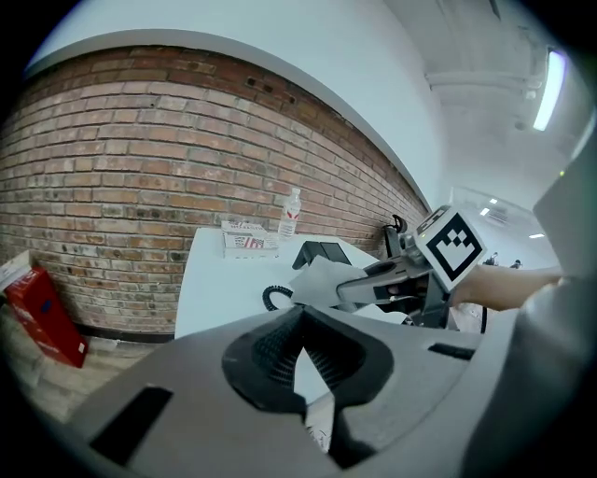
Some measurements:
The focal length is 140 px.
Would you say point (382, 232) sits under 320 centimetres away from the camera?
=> yes
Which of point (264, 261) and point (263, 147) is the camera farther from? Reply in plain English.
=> Point (263, 147) is farther.
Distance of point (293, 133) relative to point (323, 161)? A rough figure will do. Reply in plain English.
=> roughly 21 centimetres
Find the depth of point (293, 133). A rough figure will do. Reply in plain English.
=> That's 56 centimetres.
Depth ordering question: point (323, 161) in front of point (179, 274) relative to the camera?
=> no
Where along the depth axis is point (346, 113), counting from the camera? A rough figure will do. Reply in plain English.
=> The depth is 55 centimetres.
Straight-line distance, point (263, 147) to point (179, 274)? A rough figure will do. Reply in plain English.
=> My estimate is 67 centimetres.
